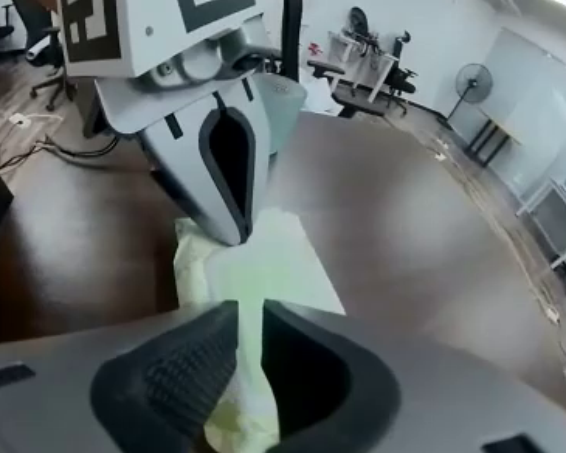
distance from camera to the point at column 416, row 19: 260.7 centimetres
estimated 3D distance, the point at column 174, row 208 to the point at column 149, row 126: 15.2 centimetres
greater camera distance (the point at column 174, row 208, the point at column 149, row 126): the point at column 174, row 208
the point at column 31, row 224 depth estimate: 15.3 centimetres
